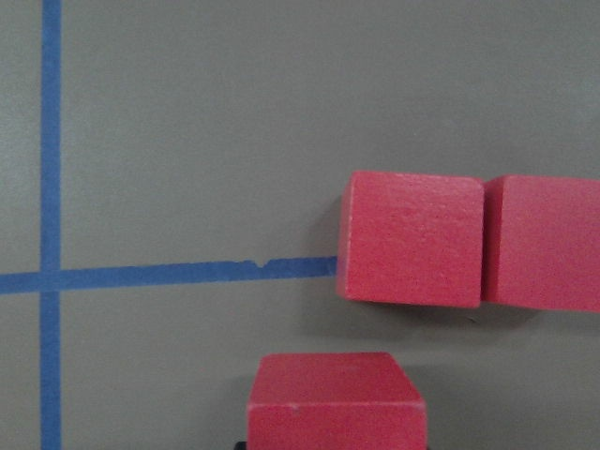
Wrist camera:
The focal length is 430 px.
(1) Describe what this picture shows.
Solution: Three red blocks are seen on or above a grey-brown surface marked with crossing strips of blue tape, with one block at the bottom edge apparently held by a gripper.
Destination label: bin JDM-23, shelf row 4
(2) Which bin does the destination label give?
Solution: The label gives bin JDM-23.
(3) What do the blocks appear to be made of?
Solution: They appear to be made of painted wood.
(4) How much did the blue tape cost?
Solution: Can't tell from the photo.
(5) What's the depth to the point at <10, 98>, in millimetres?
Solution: 220
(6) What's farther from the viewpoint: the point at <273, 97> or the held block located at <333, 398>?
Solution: point at <273, 97>
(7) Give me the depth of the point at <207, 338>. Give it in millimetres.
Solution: 211
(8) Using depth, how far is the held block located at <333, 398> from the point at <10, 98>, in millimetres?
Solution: 214
